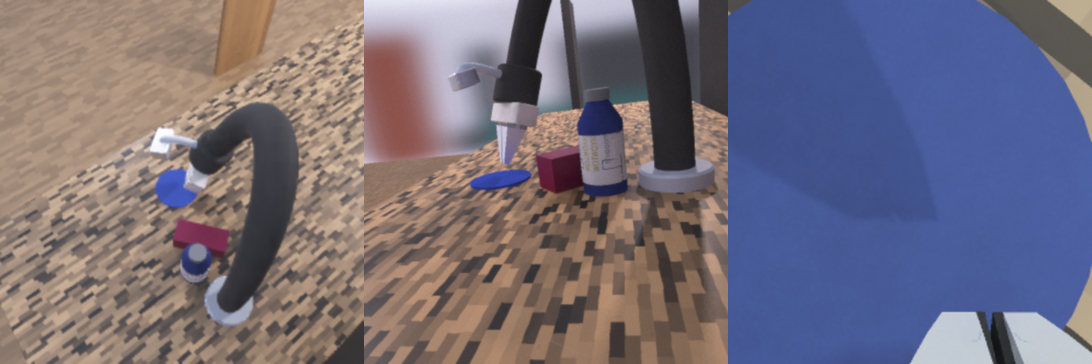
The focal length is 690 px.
1. Depth reading at pixel (795, 295)?
I'd say 5.8 inches.
2. how far between pixel (1003, 200) and the coaster near (857, 191)
Estimated: 1.2 inches.
3. Range to the coaster near (857, 191)?
The camera is 5.7 inches from the coaster near (857, 191).
4. distance camera pixel (823, 252)
Somewhere near 5.7 inches.
5. Tell me the distance from the viewpoint to pixel (1003, 200).
Estimated at 5.8 inches.
6. Give me the depth of pixel (981, 44).
I'd estimate 5.6 inches.
7. I want to know how far pixel (912, 18) is from the camera.
That's 5.5 inches.
8. I'd like the distance from the camera to pixel (1080, 152).
5.7 inches, roughly.
